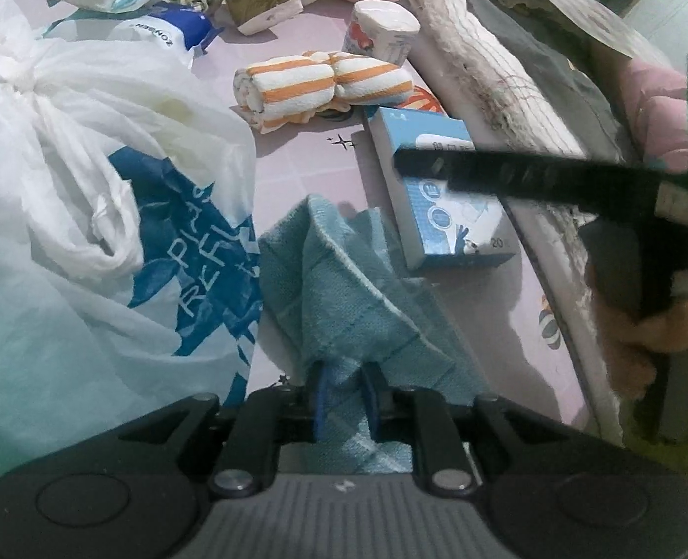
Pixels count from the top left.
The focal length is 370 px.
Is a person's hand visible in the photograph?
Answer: Yes, at the right side.
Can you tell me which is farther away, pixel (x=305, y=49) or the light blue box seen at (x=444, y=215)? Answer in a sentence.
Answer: Of pixel (x=305, y=49) and the light blue box seen at (x=444, y=215), the more distant from the viewpoint is pixel (x=305, y=49).
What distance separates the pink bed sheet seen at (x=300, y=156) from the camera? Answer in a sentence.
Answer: Seen from the camera, the pink bed sheet seen at (x=300, y=156) lies at a depth of 216 mm.
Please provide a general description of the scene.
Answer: A dark gripper extends from the bottom edge over a pale pink surface, with a blue-green cloth lying between its jaws. A white plastic bag with blue markings is on the left, while a blue and white box and a rolled striped cloth lie further back. A hand holding a dark device is visible on the right.
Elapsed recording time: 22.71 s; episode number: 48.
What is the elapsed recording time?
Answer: 22.71 s
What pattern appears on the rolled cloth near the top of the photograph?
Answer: Orange and white stripes.
